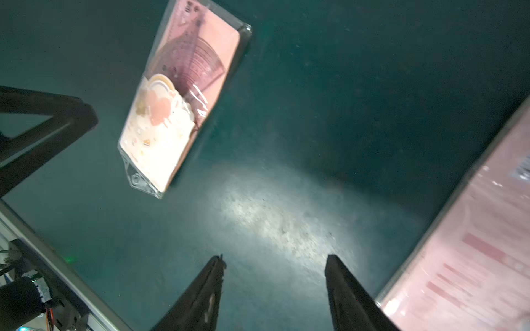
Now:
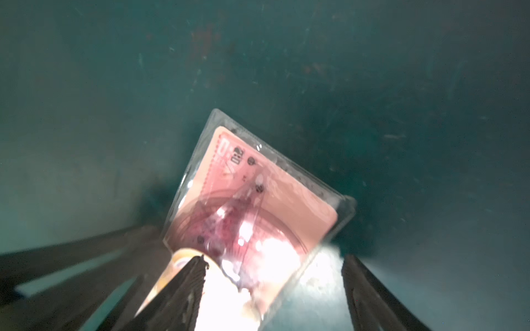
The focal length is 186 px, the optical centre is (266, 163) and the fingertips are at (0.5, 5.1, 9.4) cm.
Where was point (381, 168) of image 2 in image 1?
[285, 11]
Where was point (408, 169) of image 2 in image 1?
[300, 9]
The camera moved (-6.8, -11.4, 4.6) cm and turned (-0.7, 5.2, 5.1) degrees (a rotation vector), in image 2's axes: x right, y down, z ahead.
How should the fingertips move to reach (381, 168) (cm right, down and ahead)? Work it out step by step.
In image 1: (285, 11)
Lens distortion: small, but non-square pixels can throw off triangulation
Estimated depth ≈ 9.5 cm
Right of the camera = (x − centre x) × depth ÷ focal length = (381 − 266) × 9.5 ÷ 186 = 5.9 cm
Down from the camera = (y − centre y) × depth ÷ focal length = (168 − 163) × 9.5 ÷ 186 = 0.3 cm
From the fingertips = (right, down, depth) − fingertips = (5.9, 0.3, 9.5) − (0.5, 5.1, 9.4) = (5.4, -4.8, 0.1) cm
Would closing now pinch that exact spot? no
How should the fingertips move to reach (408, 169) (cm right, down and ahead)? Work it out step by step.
In image 1: (300, 9)
Lens distortion: small, but non-square pixels can throw off triangulation
Estimated depth ≈ 9.2 cm
Right of the camera = (x − centre x) × depth ÷ focal length = (408 − 266) × 9.2 ÷ 186 = 7.0 cm
Down from the camera = (y − centre y) × depth ÷ focal length = (169 − 163) × 9.2 ÷ 186 = 0.3 cm
From the fingertips = (right, down, depth) − fingertips = (7.0, 0.3, 9.2) − (0.5, 5.1, 9.4) = (6.5, -4.8, -0.2) cm
Would closing now pinch that exact spot? no
